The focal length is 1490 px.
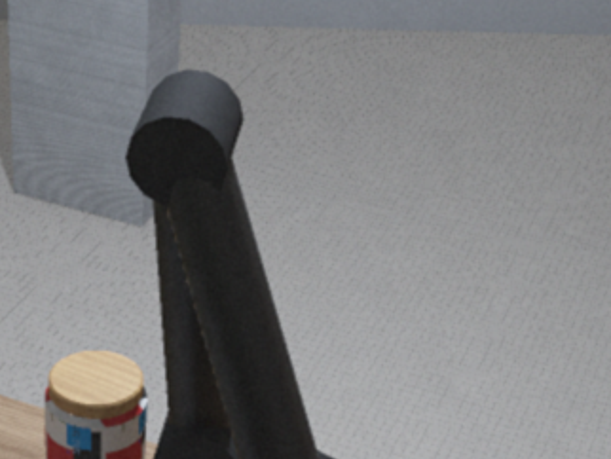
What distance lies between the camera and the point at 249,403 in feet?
3.121

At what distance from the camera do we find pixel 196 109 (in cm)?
95.3

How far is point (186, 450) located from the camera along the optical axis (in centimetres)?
107.3

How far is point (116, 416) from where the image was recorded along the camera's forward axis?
3.867ft

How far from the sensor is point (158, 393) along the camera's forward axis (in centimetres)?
278.8
